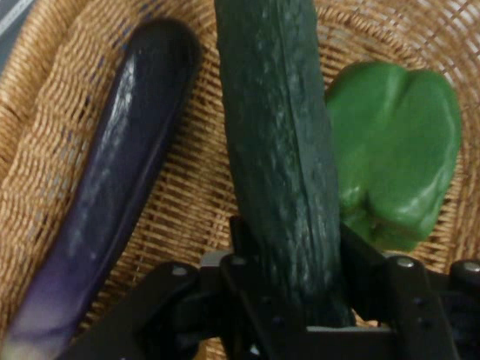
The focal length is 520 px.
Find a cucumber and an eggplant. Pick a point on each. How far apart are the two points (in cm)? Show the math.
Cucumber: at (277, 130), depth ~ 14.6 cm
Eggplant: at (150, 90), depth ~ 24.8 cm
Difference in the image plane ~ 5.1 cm
Depth difference = 24.8 - 14.6 = 10.2 cm
Distance = sqrt(difference in the image plane**2 + depth difference**2) = sqrt(5.1**2 + 10.2**2) = 11.4 cm
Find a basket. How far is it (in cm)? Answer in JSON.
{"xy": [396, 3], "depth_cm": 27.8}
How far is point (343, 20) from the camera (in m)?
0.284
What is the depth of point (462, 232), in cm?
25.2
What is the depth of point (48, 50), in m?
0.247
